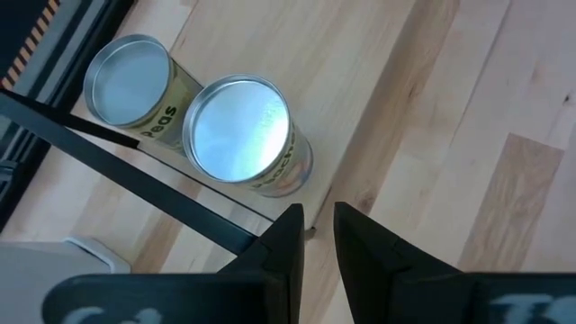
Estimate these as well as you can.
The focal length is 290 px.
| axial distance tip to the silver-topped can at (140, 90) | 104 millimeters |
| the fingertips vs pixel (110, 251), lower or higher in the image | higher |
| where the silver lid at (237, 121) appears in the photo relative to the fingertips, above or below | above |
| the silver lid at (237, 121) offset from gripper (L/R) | 43 millimeters to the left |
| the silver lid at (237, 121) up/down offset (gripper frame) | 20 millimeters up |
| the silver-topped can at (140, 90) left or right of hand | left |
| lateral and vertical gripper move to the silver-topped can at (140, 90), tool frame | 112 millimeters to the left / 36 millimeters up |
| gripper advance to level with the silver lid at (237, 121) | 79 millimeters |
